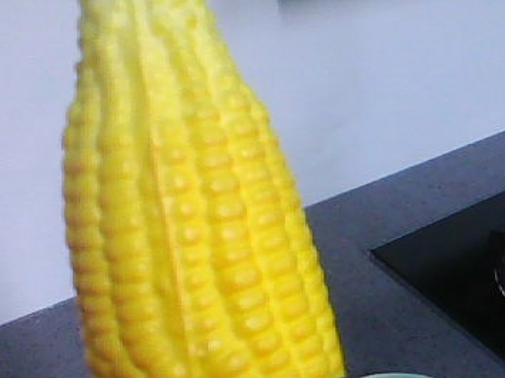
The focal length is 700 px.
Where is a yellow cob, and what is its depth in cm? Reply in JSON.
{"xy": [208, 323], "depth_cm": 10.8}
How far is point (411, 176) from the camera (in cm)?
85.5
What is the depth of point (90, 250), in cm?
11.2
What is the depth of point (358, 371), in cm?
62.0
